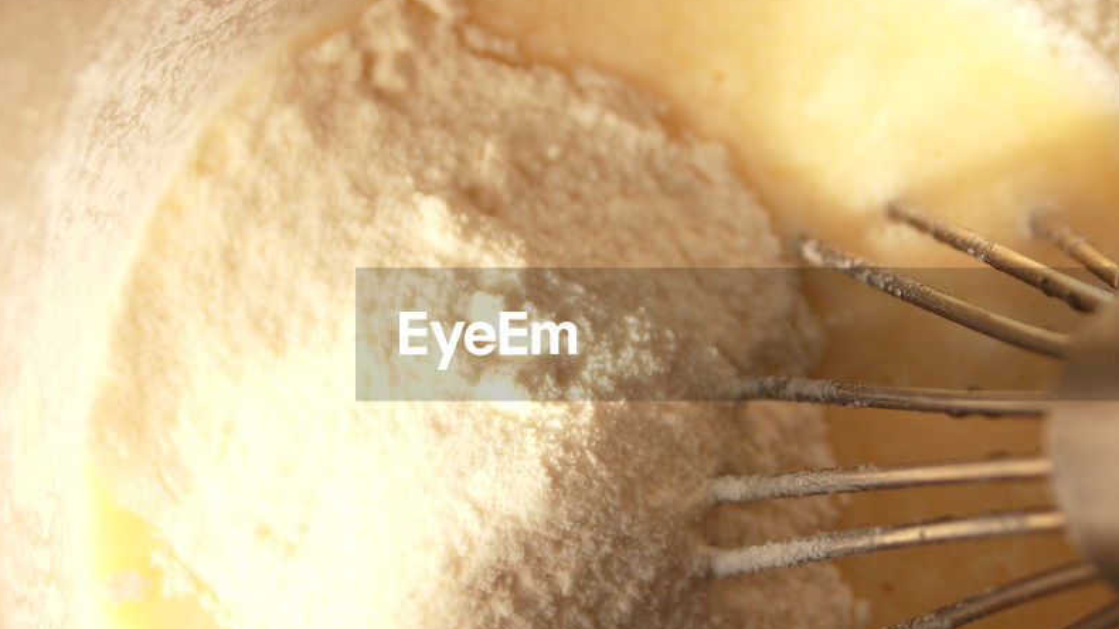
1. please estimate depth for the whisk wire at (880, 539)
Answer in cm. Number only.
18.1
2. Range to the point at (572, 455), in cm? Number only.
19.7
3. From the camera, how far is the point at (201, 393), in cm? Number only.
21.5
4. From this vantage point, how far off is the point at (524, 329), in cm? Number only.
20.4
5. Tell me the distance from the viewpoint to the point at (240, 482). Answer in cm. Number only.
21.1
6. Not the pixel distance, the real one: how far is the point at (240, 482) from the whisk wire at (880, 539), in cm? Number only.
8.8
